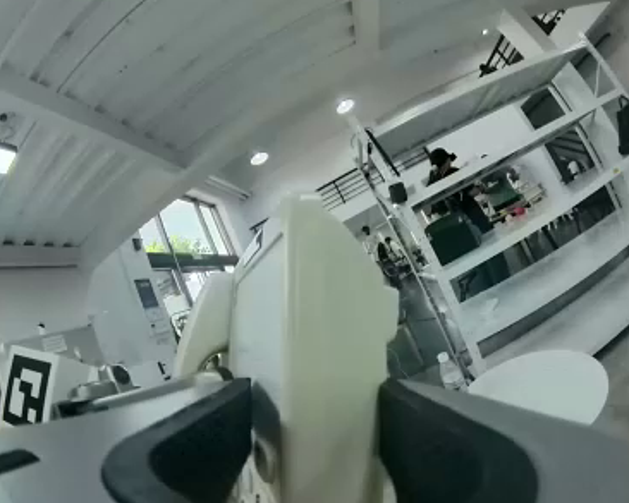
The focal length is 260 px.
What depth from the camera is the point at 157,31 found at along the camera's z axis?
107.4 centimetres

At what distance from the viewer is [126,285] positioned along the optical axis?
10.209ft

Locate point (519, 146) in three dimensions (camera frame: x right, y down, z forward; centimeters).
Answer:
(112.9, -57.8, 115.6)

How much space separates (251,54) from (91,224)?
7.950 feet

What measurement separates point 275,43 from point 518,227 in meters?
1.996

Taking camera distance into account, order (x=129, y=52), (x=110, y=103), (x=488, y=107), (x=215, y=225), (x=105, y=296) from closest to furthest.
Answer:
(x=129, y=52)
(x=110, y=103)
(x=488, y=107)
(x=105, y=296)
(x=215, y=225)

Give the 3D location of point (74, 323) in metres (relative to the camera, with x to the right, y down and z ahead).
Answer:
(-2.641, 0.793, 2.170)

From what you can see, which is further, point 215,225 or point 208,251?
point 215,225

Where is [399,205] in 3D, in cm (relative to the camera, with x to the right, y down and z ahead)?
(43.4, -23.7, 127.6)

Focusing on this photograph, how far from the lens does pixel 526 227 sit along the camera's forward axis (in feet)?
3.737

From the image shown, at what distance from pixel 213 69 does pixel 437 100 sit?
149.8 cm

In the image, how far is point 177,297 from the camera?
175.63 inches

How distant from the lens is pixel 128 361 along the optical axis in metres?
2.582

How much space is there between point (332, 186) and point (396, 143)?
5746 millimetres

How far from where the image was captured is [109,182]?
6.486ft

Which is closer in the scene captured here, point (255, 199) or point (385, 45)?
point (385, 45)

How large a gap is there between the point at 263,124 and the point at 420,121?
1.256 meters

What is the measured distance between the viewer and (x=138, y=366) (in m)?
2.625

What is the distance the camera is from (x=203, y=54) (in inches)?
54.78

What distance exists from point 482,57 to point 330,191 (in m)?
5.390

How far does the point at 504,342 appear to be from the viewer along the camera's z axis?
165.6cm

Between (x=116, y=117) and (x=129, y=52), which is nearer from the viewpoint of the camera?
(x=129, y=52)

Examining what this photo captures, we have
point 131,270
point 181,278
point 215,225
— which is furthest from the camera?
point 215,225
